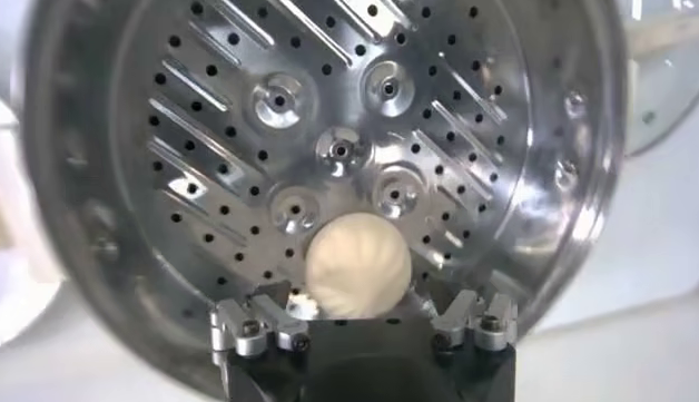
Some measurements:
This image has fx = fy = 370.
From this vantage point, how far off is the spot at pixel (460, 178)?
It's roughly 0.274 m from the lens.

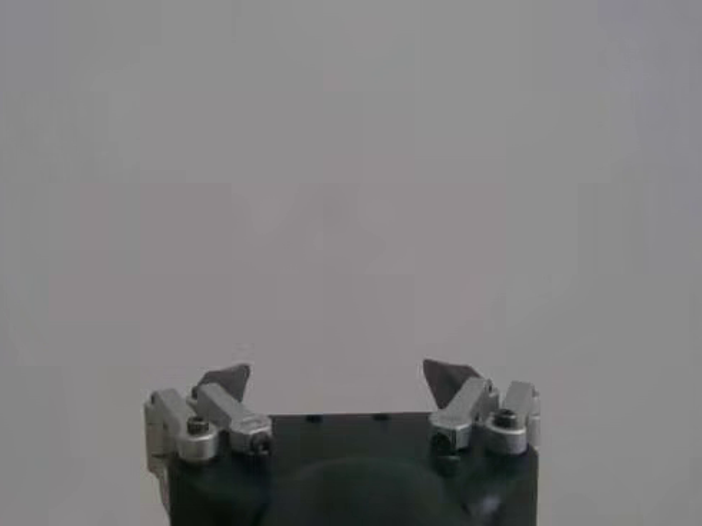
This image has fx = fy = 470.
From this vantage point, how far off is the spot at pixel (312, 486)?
It's roughly 0.132 m from the lens.

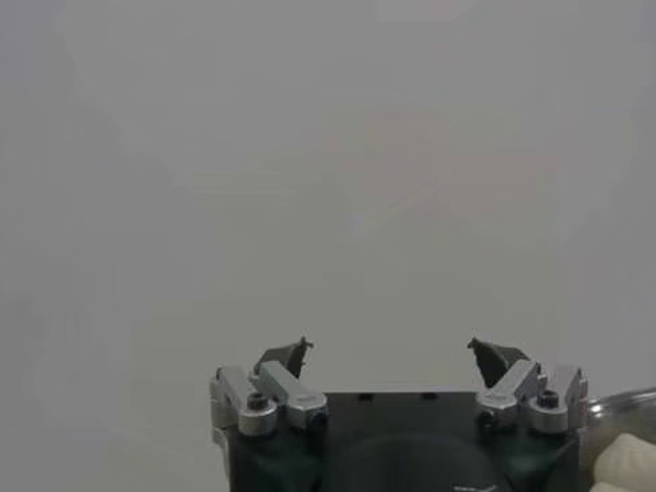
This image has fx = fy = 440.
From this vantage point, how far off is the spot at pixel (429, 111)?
It's roughly 0.609 m from the lens.

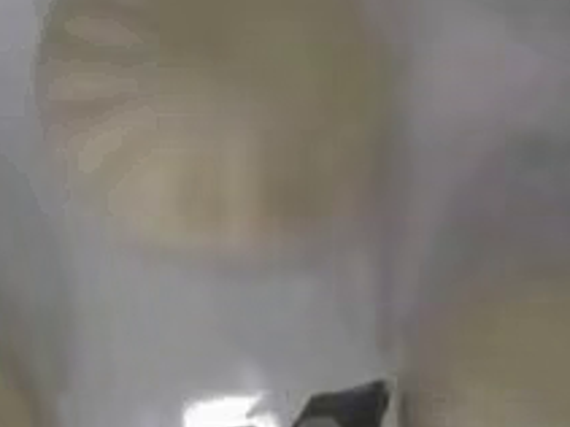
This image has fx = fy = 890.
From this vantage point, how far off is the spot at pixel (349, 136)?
It's roughly 0.234 m from the lens.

